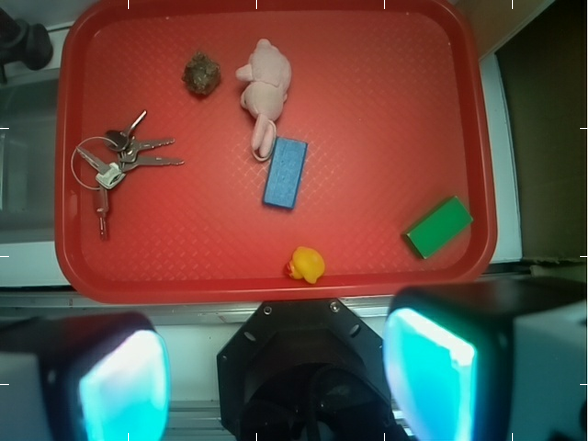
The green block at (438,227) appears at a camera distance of 10.7 in.
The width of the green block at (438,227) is 1.3 in.
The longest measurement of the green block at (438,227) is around 2.6 in.
